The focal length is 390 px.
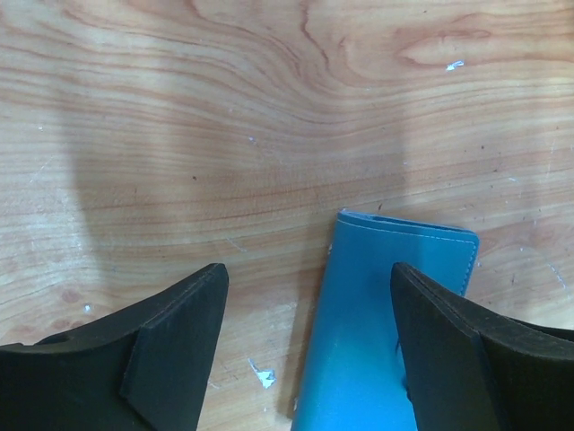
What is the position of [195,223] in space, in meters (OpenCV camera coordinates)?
(-0.034, 0.003, 0.147)

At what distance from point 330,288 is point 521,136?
0.122 meters

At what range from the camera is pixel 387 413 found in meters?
0.174

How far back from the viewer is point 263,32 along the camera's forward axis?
139 millimetres

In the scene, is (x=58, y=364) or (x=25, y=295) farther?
(x=25, y=295)

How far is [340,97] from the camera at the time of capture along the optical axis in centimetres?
15.3

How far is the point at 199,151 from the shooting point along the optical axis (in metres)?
0.142

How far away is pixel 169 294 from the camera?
11.2 cm

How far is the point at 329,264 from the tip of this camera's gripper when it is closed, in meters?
0.017

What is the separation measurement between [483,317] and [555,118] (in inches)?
6.04

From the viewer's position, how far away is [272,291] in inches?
6.41

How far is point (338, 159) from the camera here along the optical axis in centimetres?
15.9

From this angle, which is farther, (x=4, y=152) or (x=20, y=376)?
(x=4, y=152)

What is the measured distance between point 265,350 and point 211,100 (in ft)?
0.345

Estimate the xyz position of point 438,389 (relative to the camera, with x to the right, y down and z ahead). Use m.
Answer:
(0.038, 0.043, 0.094)

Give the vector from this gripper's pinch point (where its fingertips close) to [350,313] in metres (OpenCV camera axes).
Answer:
(0.020, 0.022, 0.014)

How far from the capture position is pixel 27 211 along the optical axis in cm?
13.0

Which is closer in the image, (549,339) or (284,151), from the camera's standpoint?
(549,339)

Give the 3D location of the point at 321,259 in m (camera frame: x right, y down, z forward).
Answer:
(0.015, 0.019, 0.166)

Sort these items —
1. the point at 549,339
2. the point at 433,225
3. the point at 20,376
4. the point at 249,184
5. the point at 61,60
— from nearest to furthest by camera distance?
the point at 20,376 → the point at 549,339 → the point at 61,60 → the point at 249,184 → the point at 433,225

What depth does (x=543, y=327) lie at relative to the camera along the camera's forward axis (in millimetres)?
200

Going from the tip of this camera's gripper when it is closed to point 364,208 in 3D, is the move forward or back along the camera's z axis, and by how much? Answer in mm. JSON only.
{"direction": "forward", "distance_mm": 19}

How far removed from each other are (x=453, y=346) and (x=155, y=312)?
0.235ft

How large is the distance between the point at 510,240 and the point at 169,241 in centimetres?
17.0

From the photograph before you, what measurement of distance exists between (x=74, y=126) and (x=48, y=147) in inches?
0.42

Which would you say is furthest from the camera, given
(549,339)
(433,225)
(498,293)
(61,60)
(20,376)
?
(498,293)

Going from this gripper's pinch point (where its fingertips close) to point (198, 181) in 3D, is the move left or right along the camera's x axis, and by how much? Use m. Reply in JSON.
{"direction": "left", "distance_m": 0.039}
